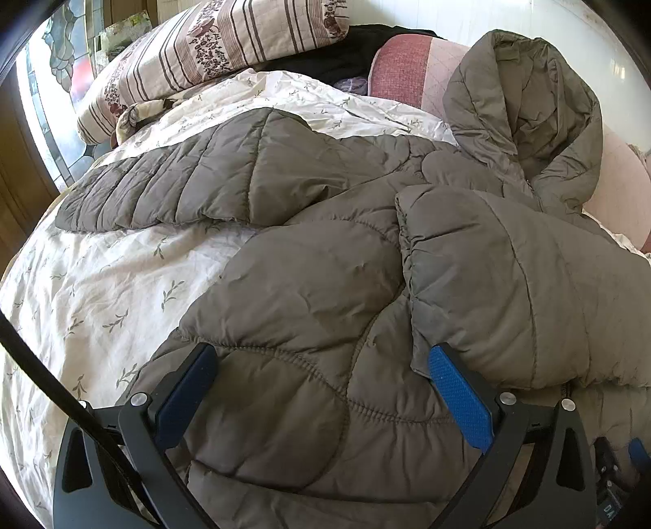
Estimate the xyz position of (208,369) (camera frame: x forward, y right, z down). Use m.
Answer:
(0.096, -0.051, 0.043)

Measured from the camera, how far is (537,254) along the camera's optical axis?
0.343 ft

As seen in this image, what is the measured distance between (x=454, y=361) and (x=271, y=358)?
81mm

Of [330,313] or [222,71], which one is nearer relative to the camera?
[330,313]

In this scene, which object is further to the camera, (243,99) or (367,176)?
(243,99)

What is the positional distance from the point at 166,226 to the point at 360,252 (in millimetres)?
174

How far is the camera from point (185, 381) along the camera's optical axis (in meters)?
0.08

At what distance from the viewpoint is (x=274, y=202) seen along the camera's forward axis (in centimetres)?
16.8

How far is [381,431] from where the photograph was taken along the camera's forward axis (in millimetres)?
94

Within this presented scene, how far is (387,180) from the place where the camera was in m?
0.20

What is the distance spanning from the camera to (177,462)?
0.08m

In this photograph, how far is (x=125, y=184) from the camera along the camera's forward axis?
0.22 metres

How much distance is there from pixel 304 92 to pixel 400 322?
43.2cm

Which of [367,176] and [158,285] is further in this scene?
[367,176]

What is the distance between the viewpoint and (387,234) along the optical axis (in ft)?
0.51

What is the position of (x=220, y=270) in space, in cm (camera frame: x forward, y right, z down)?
(17.6, -7.7, -0.2)

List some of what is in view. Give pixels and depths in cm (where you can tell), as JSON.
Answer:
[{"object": "grey-brown quilted hooded jacket", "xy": [310, 292], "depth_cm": 12.9}, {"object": "white leaf-print cover", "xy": [93, 301]}, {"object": "hood", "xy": [524, 105]}, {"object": "window", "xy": [49, 81]}, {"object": "dark garment", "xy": [334, 57], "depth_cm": 37.4}]

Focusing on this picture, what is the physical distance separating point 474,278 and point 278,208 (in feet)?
0.43
